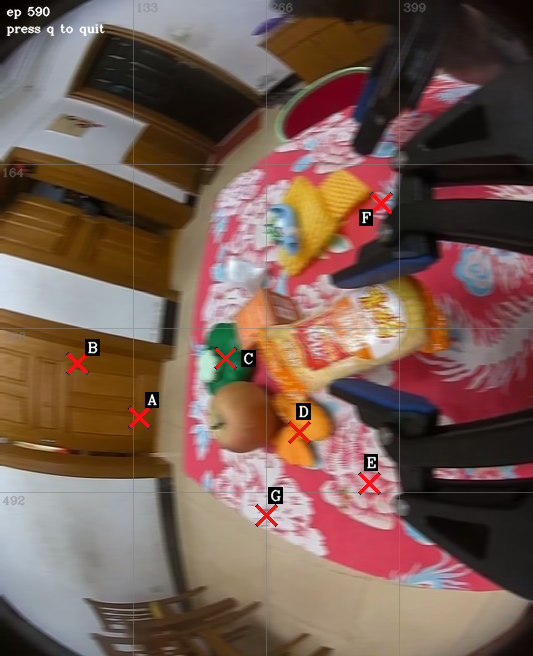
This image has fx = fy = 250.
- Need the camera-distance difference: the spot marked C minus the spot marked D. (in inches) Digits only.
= 3.3
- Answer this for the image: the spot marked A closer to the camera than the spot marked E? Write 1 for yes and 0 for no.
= 0
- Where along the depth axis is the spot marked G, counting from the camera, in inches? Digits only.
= 8.9
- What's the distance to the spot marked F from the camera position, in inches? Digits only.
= 8.0
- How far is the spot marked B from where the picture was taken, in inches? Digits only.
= 55.4
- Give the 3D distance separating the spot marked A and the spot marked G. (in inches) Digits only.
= 74.4
